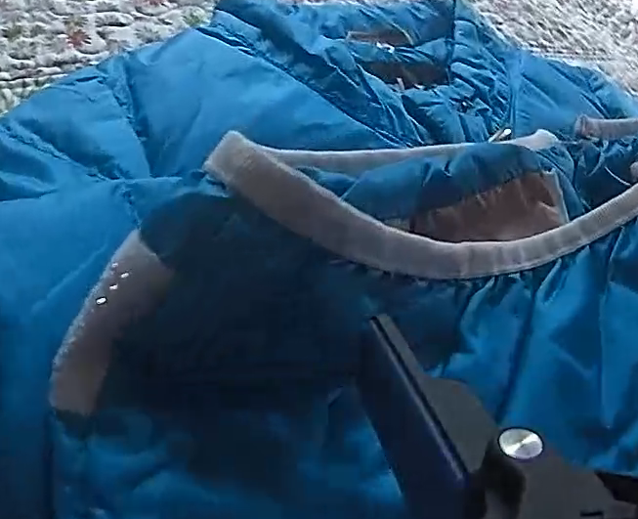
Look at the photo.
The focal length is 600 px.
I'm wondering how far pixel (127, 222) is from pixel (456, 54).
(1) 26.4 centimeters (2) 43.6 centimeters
1
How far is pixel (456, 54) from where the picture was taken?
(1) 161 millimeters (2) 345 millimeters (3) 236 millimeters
2
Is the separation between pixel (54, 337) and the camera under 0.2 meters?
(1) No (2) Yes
2
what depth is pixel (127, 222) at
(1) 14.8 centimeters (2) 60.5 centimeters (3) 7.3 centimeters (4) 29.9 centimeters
1
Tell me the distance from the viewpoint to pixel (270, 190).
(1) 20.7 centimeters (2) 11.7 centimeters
2
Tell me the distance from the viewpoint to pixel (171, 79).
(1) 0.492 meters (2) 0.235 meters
2
